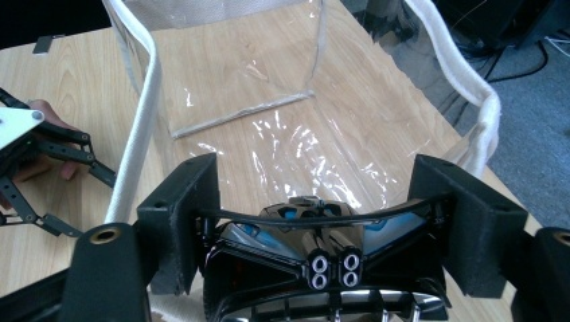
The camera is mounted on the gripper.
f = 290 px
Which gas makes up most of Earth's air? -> Nitrogen
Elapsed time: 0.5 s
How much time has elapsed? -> 0.5 s
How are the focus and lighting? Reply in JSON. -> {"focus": "slightly soft", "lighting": "bright indoor light with reflections"}
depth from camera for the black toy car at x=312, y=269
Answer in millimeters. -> approx. 71 mm
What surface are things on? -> A light wood-grain tabletop
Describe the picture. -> A gripper holds a shiny black object with silver details over an open clear plastic bag with white edging on a table.
